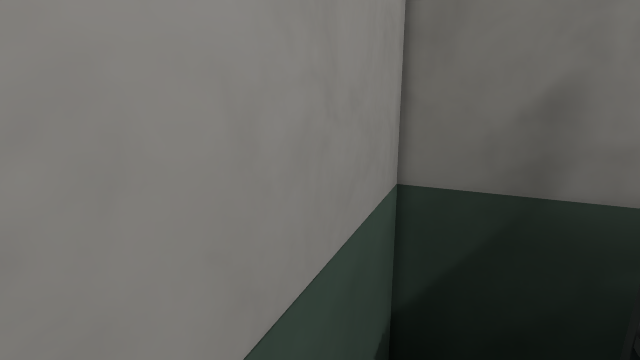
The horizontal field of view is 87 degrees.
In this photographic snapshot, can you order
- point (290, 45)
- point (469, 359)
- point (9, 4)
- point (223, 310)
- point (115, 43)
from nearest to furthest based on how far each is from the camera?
point (9, 4) < point (115, 43) < point (223, 310) < point (290, 45) < point (469, 359)

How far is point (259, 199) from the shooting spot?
299 millimetres

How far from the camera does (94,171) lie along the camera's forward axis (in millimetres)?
166

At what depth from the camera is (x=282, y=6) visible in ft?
0.993

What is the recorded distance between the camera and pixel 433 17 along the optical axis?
731 mm

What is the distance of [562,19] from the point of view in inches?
25.29

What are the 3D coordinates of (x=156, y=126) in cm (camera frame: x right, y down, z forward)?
(-9.4, -3.1, 19.5)

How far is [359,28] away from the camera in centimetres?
49.2

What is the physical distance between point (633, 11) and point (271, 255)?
758mm

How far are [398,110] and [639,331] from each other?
0.593 metres

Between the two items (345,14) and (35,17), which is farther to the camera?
(345,14)

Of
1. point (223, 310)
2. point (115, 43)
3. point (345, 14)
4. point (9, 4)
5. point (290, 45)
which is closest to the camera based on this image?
point (9, 4)

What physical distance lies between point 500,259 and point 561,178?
22.3 cm

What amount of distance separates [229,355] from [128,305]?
12.3 centimetres

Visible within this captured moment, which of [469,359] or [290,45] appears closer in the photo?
[290,45]

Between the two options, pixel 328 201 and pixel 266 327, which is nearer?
pixel 266 327

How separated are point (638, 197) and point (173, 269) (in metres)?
0.840

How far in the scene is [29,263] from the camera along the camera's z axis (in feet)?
0.474

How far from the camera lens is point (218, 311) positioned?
0.861 feet

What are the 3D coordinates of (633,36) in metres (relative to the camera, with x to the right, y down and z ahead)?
(0.563, -0.257, 0.607)

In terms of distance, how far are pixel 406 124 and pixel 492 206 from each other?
271mm

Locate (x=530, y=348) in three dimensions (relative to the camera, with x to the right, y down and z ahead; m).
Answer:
(0.505, 0.404, 0.811)

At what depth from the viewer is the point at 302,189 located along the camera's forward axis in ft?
1.228
